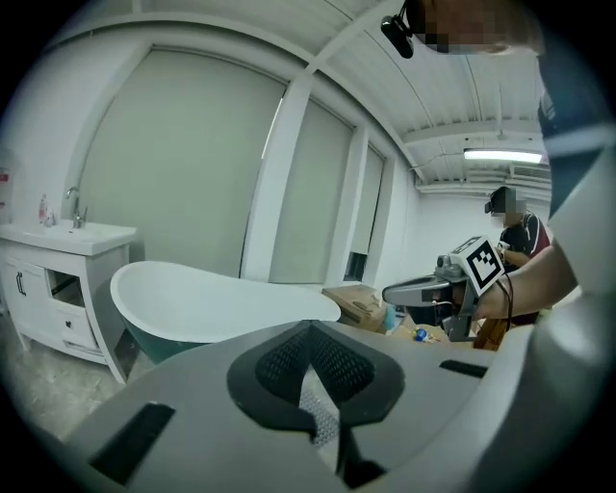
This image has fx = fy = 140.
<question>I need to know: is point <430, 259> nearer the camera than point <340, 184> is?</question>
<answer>No</answer>
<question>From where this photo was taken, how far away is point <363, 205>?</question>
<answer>Around 2.05 meters</answer>
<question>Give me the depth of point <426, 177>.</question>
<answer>Around 2.62 meters</answer>
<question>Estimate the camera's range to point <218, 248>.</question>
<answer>Around 1.08 meters</answer>
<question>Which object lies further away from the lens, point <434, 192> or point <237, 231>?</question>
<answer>Point <434, 192></answer>
